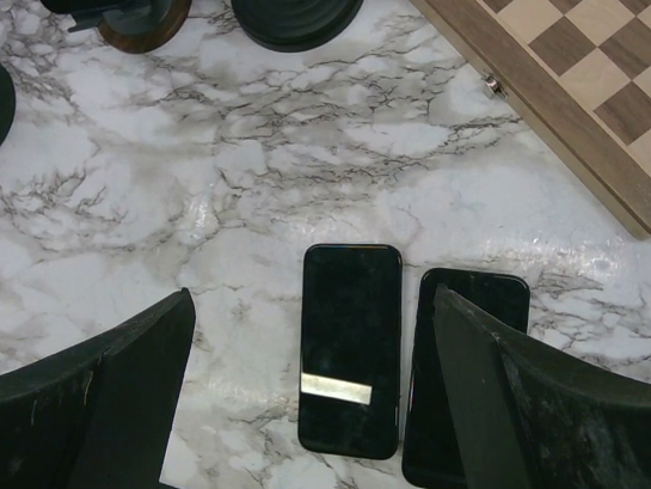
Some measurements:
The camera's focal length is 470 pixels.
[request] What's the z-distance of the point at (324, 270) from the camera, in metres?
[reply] 0.339
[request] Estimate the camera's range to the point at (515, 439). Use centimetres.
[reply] 8.2
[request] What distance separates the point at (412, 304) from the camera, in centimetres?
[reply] 32.9
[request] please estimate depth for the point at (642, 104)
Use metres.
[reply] 0.285
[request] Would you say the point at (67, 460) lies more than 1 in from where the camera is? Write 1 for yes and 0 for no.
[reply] 1
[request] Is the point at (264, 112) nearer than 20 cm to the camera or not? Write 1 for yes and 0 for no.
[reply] 0
